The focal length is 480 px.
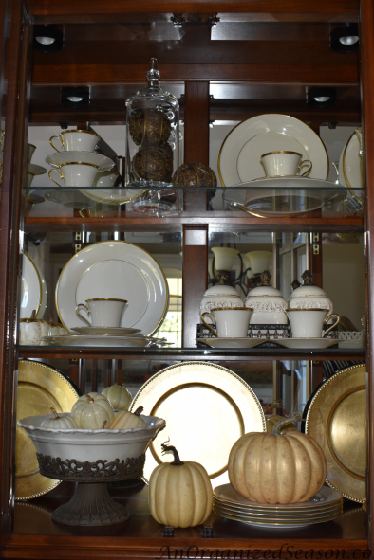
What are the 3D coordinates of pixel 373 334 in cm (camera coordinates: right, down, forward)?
(32, 9, 82)

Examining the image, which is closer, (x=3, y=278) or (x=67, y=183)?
(x=3, y=278)

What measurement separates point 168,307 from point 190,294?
0.06m

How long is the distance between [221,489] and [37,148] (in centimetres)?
95

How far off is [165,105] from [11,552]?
978 millimetres

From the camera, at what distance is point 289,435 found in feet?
3.09

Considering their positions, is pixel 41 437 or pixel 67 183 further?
pixel 67 183

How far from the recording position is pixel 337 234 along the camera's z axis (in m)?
1.23

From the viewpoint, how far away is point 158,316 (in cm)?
120

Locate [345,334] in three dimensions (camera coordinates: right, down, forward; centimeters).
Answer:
(39, 14, 120)

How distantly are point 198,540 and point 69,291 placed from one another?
2.12ft

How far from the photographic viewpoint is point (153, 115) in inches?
44.9

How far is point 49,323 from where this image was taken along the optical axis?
115 cm

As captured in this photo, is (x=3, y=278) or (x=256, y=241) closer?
(x=3, y=278)

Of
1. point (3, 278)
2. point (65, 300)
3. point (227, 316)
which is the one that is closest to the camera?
point (3, 278)

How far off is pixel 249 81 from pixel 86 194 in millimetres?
515

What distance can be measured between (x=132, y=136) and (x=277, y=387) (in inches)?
27.6

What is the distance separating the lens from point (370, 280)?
83 centimetres

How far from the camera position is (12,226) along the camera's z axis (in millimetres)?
874

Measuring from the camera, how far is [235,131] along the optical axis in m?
1.24

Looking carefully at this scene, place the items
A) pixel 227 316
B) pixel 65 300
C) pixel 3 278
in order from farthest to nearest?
pixel 65 300, pixel 227 316, pixel 3 278

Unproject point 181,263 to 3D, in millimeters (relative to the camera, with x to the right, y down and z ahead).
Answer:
(-13, -41, 1220)

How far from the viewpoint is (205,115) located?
4.01 feet
